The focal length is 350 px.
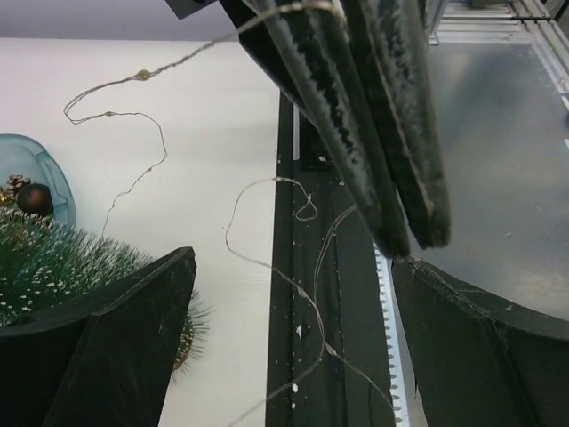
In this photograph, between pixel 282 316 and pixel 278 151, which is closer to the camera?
pixel 282 316

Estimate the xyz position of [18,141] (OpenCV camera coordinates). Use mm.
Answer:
(-378, -101, 479)

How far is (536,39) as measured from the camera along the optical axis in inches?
29.84

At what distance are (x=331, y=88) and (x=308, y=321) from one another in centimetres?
42.0

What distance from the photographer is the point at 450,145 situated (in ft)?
1.942

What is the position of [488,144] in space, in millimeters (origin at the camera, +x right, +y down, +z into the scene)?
(345, -120, 595)

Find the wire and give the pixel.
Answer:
(298, 290)

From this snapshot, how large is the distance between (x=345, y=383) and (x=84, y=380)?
378 mm

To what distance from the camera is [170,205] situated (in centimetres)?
52.5

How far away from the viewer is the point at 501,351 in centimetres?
6.9

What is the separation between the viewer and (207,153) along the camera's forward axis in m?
0.580

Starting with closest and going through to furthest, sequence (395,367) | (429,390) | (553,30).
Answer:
(429,390) < (395,367) < (553,30)

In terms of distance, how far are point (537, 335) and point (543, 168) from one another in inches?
25.18

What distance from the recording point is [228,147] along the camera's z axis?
588 millimetres

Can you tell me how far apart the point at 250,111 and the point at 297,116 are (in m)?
0.087

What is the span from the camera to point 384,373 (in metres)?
0.402

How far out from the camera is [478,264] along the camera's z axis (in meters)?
0.478

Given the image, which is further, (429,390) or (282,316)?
(282,316)
